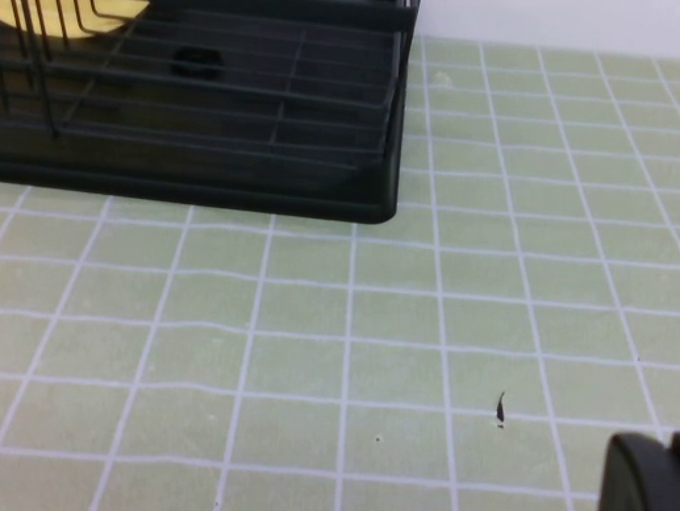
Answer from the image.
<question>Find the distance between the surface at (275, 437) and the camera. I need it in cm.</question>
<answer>31.2</answer>
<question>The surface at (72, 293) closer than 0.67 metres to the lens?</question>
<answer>yes</answer>
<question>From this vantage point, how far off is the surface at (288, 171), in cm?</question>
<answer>42.8</answer>
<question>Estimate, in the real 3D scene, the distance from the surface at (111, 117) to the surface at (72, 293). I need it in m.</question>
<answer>0.130</answer>
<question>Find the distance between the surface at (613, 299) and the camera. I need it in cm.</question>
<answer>39.3</answer>
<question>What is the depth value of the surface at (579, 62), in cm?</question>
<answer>58.8</answer>
